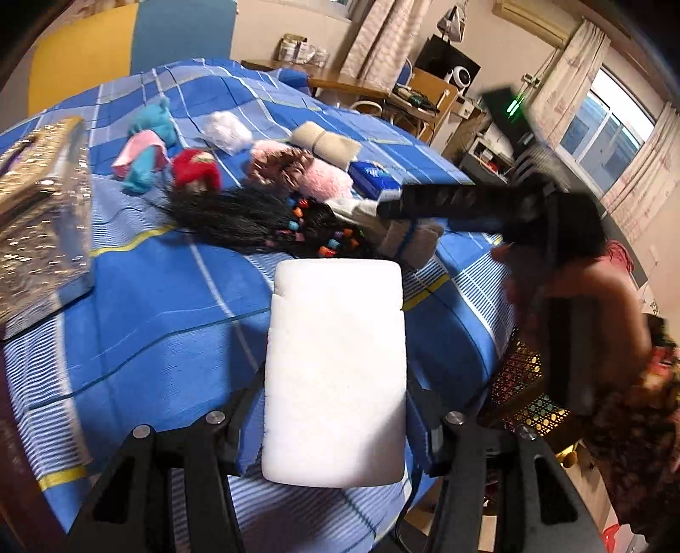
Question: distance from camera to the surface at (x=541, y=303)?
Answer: 12 cm.

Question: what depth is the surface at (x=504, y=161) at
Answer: 192 cm.

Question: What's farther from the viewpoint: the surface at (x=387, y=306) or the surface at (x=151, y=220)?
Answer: The surface at (x=151, y=220).

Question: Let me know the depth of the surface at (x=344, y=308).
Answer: 11 cm.

